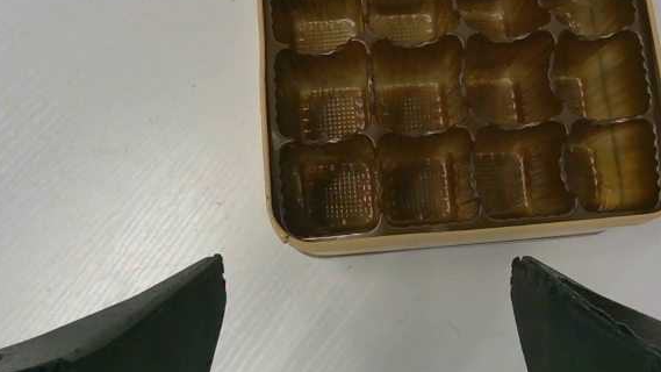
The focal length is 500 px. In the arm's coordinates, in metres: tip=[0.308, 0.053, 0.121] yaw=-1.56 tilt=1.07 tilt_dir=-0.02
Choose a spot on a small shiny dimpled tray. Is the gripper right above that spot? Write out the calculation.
Small shiny dimpled tray: at (467, 112)
Where the gripper would land: (357, 281)
Error right in the picture ~ 0.047 m
Error up in the picture ~ 0.071 m
Picture right, in the arm's axes = (cos(yaw), sin(yaw)) = (cos(-1.56), sin(-1.56)) = (0.011, -1.000)
Picture up, in the arm's axes = (-sin(yaw), cos(yaw)) = (1.000, 0.011)
Move = error right * picture right + error up * picture up = 0.047 * (0.011, -1.000) + 0.071 * (1.000, 0.011) = (0.072, -0.046) m
New position = tip + move = (0.308, 0.053) + (0.072, -0.046) = (0.380, 0.007) m
Length of the move = sqrt(0.072**2 + (-0.046)**2) = 0.085 m
Lined up (within 0.02 m)? 0.085 >= 0.02, so no
